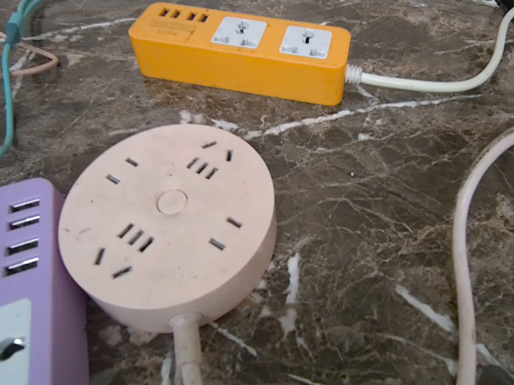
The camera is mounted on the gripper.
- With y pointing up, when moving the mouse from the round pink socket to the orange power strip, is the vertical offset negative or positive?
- Positive.
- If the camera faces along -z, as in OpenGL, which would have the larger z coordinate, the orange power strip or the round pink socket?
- The round pink socket.
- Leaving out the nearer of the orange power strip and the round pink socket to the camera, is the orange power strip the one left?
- Yes.
